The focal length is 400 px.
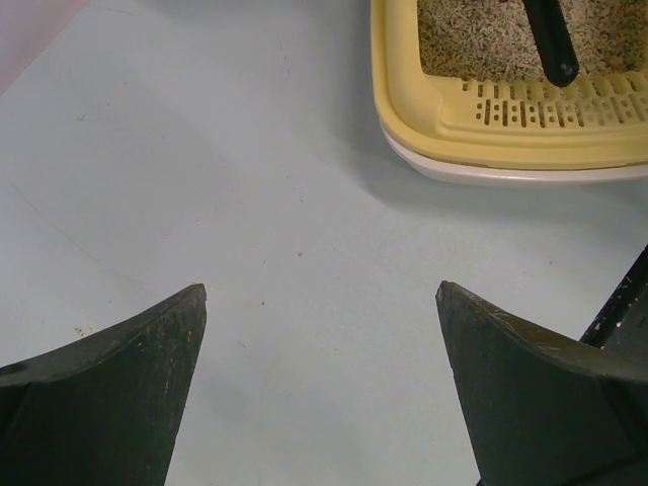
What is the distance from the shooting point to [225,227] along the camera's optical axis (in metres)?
0.408

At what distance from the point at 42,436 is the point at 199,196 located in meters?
0.375

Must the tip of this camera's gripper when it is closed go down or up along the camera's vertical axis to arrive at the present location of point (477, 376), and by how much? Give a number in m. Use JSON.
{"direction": "down", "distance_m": 0.020}

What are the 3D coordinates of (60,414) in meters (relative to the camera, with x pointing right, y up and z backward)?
(-0.048, -0.030, -0.070)

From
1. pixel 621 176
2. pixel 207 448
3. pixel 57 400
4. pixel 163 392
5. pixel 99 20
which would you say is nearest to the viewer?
pixel 57 400

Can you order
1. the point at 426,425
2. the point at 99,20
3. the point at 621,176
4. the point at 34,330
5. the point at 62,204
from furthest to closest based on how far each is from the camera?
the point at 99,20 → the point at 62,204 → the point at 34,330 → the point at 426,425 → the point at 621,176

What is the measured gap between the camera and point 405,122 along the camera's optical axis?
1.005 ft

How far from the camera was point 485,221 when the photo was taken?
368 millimetres

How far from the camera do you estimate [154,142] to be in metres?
0.446

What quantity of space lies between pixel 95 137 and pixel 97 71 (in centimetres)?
9.1

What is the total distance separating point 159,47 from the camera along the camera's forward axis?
1.568ft

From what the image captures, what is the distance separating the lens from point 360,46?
43.3 centimetres

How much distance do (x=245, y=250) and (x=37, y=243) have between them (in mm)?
248

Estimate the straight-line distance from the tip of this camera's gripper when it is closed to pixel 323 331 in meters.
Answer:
0.227

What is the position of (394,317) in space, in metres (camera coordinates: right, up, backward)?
(0.061, -0.065, -0.361)

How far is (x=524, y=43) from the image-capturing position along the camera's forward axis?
380 mm

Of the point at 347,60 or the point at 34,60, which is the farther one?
the point at 34,60

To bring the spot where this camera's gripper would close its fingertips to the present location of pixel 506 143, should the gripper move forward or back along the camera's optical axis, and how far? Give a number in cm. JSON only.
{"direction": "forward", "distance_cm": 14.2}

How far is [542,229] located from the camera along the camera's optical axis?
0.359 meters

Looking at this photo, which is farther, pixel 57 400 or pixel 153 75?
pixel 153 75

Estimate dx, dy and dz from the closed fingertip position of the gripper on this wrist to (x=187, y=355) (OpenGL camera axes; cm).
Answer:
(-4.5, -1.9, 1.7)

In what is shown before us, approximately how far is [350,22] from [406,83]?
19.4cm

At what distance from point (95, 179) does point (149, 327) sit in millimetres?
417

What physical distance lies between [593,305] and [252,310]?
30.6 centimetres

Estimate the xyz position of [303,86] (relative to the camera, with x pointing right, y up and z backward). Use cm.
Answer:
(-2.7, 17.5, -43.2)

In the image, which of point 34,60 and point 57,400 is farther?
point 34,60

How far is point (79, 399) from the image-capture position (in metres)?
0.075
